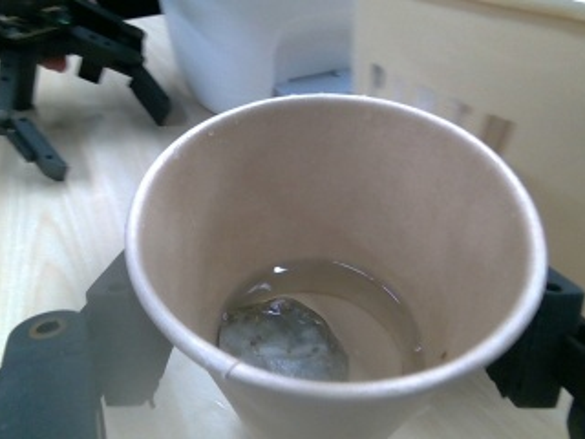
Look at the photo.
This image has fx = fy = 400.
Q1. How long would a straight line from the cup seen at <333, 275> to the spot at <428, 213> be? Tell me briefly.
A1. approx 2.3 inches

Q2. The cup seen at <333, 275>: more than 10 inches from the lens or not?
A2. no

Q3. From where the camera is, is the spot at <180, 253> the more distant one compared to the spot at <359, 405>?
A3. yes

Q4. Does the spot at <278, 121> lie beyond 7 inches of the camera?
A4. no

